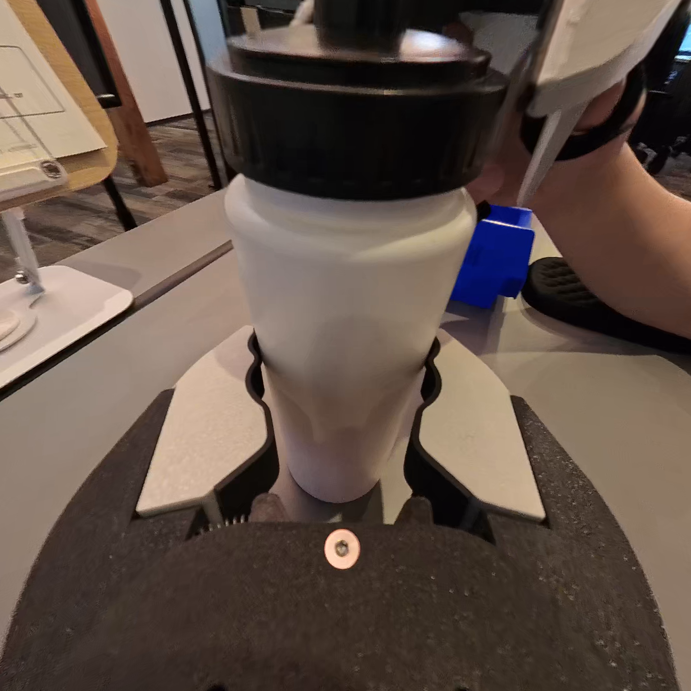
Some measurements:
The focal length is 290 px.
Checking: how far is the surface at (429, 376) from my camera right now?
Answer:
That's 4.0 inches.
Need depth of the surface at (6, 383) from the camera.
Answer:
9.7 inches from the camera.
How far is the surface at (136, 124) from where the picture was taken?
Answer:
87.9 inches, roughly.
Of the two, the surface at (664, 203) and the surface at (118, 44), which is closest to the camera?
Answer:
The surface at (664, 203) is in front.
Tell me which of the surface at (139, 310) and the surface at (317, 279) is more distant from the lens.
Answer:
It's the surface at (139, 310).
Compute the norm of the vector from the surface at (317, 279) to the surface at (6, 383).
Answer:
approx 13.2 inches
